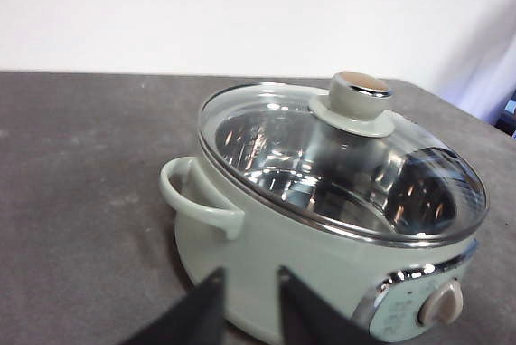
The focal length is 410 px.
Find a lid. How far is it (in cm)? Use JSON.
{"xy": [414, 187], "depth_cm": 39.3}
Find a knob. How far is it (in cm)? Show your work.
Location: (442, 305)
Edges: (423, 324), (461, 290)
Size in the image = sqrt((461 - 423)^2 + (324 - 290)^2) = 51 px
Real size ≈ 3.5 cm
Depth = focal length * real size / size in the image = 410 * 3.5 / 51 = 28.1 cm
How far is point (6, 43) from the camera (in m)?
0.621
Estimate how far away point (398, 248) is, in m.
0.252
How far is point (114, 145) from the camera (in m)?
0.529
